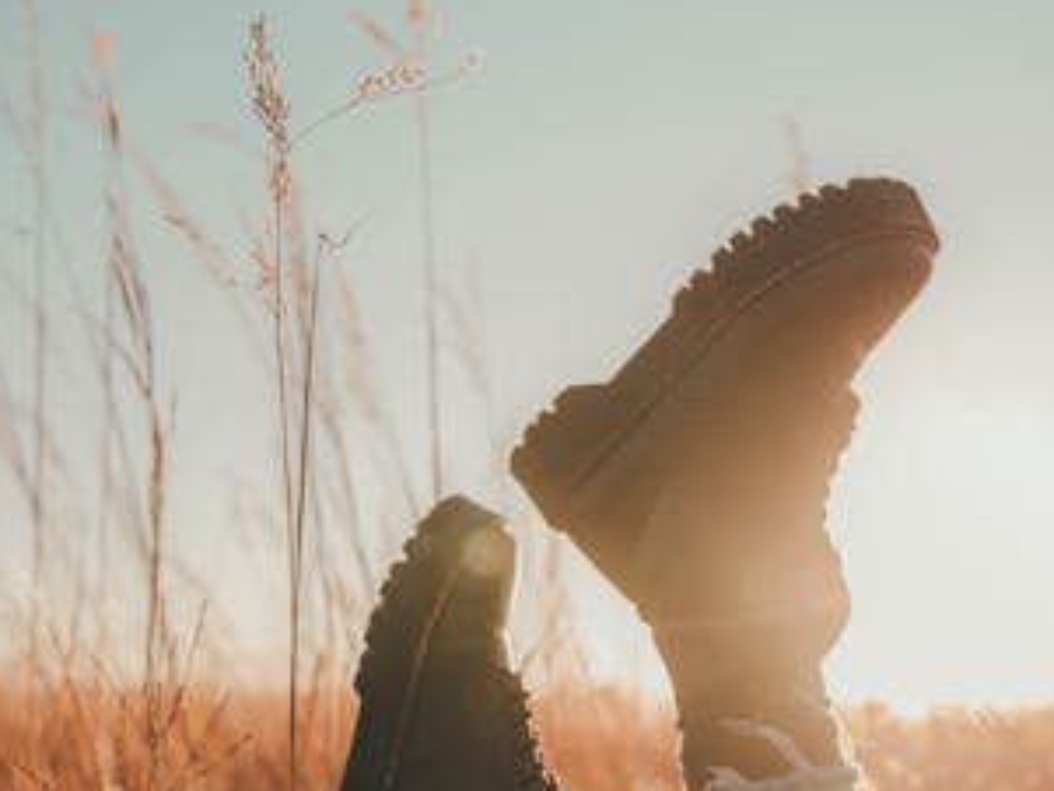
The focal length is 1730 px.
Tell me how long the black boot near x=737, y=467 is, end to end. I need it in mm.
I'd guess 300 mm.
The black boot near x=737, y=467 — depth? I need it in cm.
88.9 cm.
